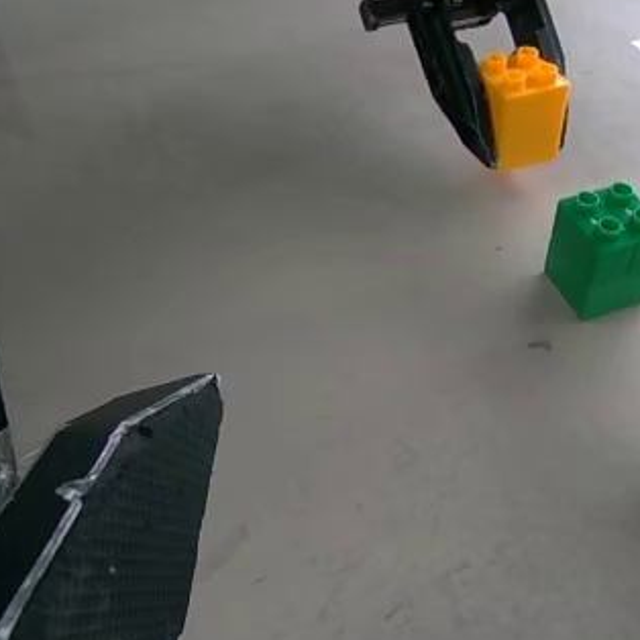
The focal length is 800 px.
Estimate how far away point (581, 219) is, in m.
0.290
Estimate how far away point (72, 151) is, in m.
0.364
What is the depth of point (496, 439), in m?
0.266
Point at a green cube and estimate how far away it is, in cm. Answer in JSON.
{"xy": [606, 237], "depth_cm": 28.1}
